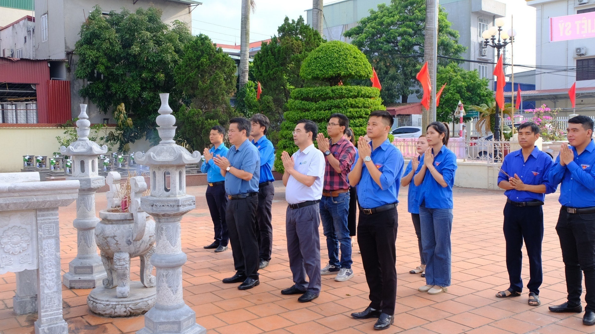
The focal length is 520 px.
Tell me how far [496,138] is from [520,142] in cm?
1467

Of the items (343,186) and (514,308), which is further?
(343,186)

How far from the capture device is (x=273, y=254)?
22.0ft

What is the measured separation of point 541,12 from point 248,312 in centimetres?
3421

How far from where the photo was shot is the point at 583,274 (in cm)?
476

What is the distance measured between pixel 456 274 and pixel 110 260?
3.57 metres

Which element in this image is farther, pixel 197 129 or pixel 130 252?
pixel 197 129

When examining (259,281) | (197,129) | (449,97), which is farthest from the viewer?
(449,97)

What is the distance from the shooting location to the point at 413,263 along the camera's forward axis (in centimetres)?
616

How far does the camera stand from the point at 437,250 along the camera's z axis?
4.97 m

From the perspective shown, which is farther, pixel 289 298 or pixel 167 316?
pixel 289 298

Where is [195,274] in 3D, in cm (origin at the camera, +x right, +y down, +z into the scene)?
(-113, 118, 575)

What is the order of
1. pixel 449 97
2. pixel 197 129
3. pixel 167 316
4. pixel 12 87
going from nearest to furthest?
pixel 167 316
pixel 197 129
pixel 12 87
pixel 449 97

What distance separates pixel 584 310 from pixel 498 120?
16159mm

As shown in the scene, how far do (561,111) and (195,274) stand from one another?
3223cm

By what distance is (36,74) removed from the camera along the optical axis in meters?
18.8

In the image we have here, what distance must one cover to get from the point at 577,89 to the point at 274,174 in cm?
2275

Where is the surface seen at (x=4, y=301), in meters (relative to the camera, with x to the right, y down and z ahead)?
(-2.74, 1.26, 4.87)

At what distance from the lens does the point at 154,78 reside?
18922mm

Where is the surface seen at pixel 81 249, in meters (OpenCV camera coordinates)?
(-2.21, 0.84, 5.32)

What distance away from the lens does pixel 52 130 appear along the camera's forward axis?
17833mm

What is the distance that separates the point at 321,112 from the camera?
35.3ft

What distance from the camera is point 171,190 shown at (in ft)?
12.4
